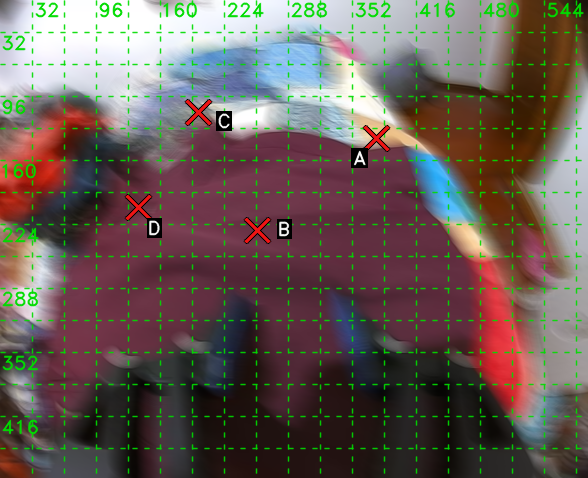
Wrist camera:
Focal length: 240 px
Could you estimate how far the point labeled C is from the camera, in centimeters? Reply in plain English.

From where the picture was taken, the point labeled C is about 32.7cm away.

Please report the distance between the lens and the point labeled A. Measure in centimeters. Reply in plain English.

The point labeled A has a depth from the camera of 24.9cm.

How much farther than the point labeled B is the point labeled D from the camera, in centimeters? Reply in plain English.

The distance from the camera to the point labeled D exceeds that to the point labeled B by 9.7cm.

